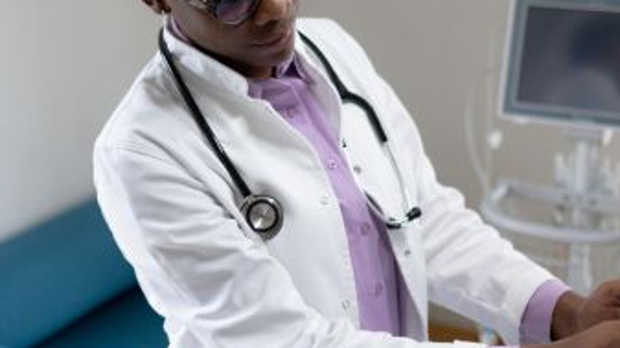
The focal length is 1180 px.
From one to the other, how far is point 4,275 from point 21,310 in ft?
0.28

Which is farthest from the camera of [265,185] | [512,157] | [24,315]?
[512,157]

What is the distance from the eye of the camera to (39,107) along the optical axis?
2806 mm

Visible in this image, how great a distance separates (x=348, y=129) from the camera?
4.89 feet

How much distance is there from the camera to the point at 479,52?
3172mm

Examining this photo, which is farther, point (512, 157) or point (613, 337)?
point (512, 157)

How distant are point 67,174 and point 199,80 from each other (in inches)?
65.7

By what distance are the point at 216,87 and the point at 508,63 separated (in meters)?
1.29

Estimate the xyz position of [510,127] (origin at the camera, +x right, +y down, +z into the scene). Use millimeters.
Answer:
(540, -124, 3192)

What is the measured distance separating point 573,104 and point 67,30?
1.21 metres

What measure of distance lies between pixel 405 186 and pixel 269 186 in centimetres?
25

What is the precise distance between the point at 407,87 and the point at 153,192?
213 centimetres

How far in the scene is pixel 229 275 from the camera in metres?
1.23

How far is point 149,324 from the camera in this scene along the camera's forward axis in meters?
2.82

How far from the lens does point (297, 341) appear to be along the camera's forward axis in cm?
122

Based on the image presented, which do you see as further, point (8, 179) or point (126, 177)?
point (8, 179)

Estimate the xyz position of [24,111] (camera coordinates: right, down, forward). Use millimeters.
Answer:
(-666, -146, 2763)

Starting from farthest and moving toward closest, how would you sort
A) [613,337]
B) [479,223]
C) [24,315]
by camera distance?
[24,315], [479,223], [613,337]

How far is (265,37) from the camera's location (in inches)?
51.3

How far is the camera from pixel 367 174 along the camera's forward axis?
146 cm

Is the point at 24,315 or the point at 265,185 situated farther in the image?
the point at 24,315

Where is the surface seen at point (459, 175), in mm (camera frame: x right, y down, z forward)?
(422, 5, 3354)

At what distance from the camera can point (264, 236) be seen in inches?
52.1
